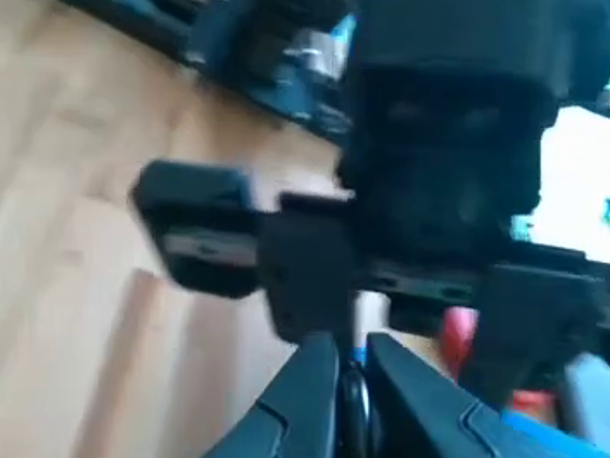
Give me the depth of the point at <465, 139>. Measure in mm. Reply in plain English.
Seen from the camera, the point at <465, 139> lies at a depth of 157 mm.
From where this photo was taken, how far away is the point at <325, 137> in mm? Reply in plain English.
Looking through the camera, the point at <325, 137> is about 578 mm away.
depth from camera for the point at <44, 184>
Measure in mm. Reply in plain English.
The depth of the point at <44, 184> is 379 mm.
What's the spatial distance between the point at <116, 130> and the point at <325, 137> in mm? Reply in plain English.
In the real scene, the point at <116, 130> and the point at <325, 137> are separated by 219 mm, point to point.
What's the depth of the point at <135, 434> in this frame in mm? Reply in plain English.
The estimated depth of the point at <135, 434> from the camera is 320 mm.
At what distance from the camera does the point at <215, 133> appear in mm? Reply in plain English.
From the look of it, the point at <215, 133> is 497 mm from the camera.
